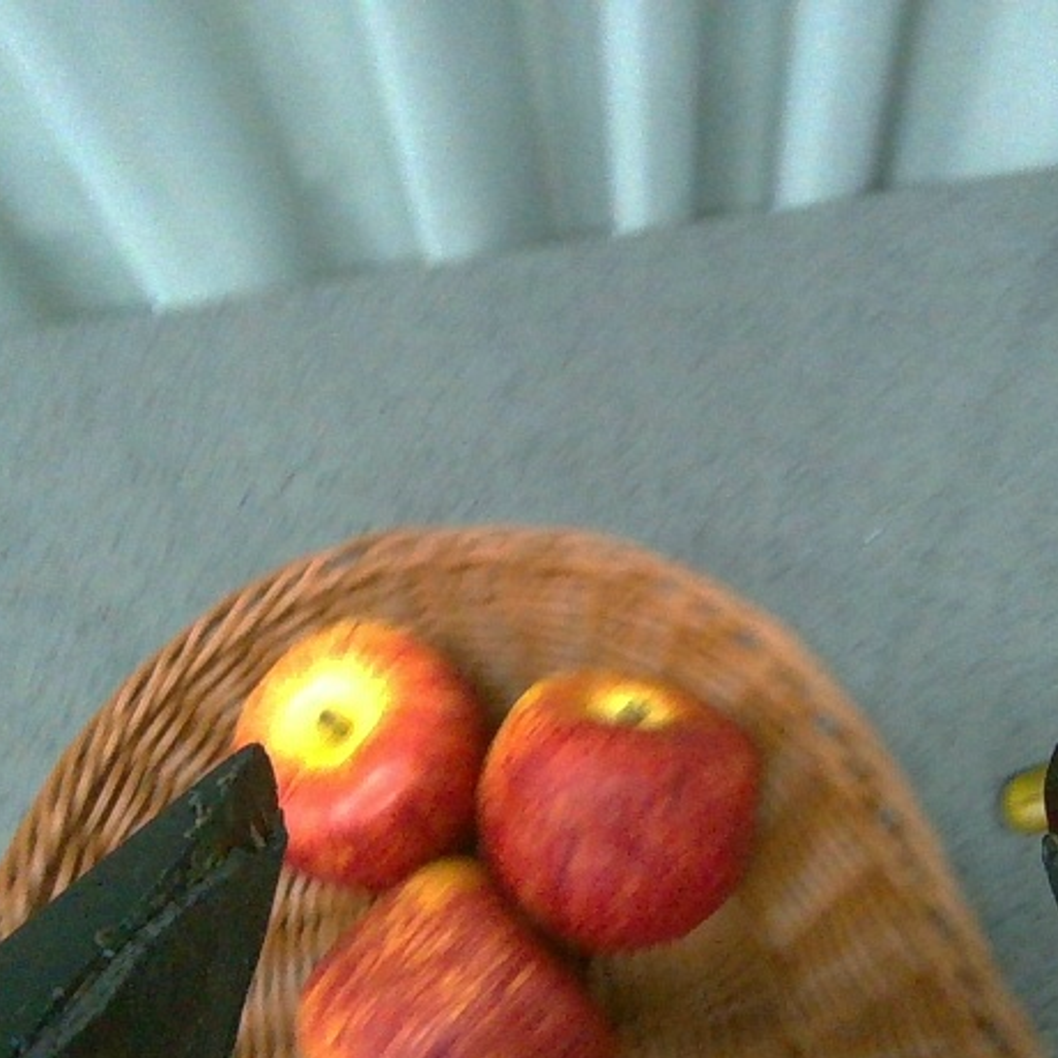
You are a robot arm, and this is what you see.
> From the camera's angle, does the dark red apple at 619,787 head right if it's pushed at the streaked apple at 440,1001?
no
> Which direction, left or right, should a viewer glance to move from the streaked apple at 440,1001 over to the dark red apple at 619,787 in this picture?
right
